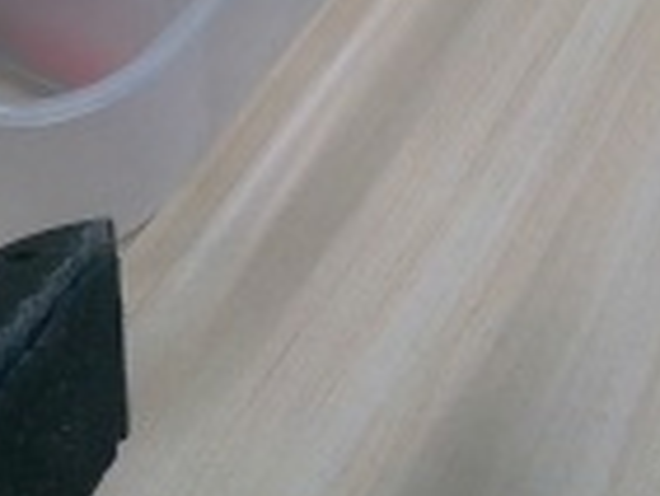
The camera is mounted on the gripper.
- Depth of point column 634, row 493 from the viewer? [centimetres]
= 16.5
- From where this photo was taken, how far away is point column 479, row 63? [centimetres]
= 21.1
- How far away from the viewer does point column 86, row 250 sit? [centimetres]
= 8.9
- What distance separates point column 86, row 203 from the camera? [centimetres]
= 16.4
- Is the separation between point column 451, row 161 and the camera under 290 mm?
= yes
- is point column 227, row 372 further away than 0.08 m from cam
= yes
